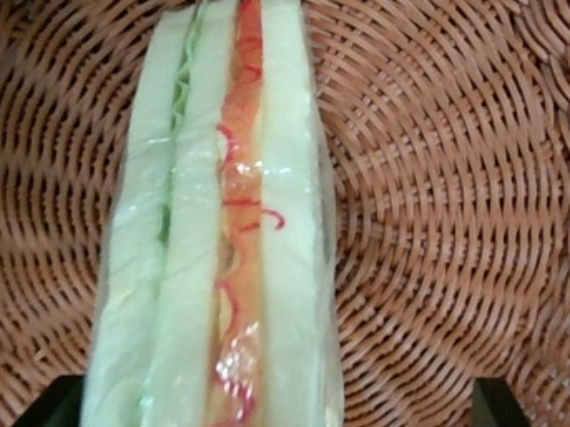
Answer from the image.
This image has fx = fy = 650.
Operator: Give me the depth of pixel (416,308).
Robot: That's 0.234 meters.
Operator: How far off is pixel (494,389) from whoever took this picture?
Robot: About 0.136 meters from the camera.
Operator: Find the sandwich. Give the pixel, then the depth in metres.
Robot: (223,273), 0.144 meters
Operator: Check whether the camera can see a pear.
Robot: no
